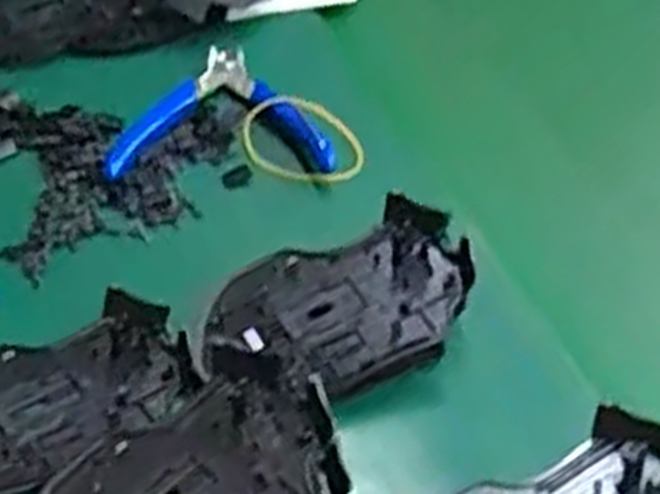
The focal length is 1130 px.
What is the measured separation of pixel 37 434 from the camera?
1.383ft

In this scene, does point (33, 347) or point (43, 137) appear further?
point (43, 137)

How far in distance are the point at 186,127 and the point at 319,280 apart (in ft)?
0.492

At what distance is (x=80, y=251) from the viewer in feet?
1.655

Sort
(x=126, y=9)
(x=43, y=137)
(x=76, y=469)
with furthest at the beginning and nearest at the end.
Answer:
(x=126, y=9) > (x=43, y=137) > (x=76, y=469)

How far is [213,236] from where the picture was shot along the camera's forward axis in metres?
0.515

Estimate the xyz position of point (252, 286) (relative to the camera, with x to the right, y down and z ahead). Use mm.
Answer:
(-32, 16, 467)

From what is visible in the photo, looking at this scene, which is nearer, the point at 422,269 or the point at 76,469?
the point at 76,469

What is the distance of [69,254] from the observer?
19.88 inches

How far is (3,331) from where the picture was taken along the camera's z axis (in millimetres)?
463

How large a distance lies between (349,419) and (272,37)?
29.4 centimetres

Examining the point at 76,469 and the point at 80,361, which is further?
the point at 80,361

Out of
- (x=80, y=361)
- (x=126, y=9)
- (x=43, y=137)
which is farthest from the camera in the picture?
(x=126, y=9)

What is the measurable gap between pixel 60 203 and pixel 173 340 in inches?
4.45

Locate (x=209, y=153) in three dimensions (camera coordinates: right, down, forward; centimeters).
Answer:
(-6.1, -4.7, 56.5)

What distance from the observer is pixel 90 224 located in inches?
20.47

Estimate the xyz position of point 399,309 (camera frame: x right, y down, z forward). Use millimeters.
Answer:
(27, 25, 452)

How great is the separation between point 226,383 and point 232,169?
16.8cm

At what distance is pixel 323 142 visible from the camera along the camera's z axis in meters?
0.561

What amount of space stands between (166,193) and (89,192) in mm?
37

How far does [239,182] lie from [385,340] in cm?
14.2

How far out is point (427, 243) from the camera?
46.6 centimetres

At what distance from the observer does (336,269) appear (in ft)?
1.541
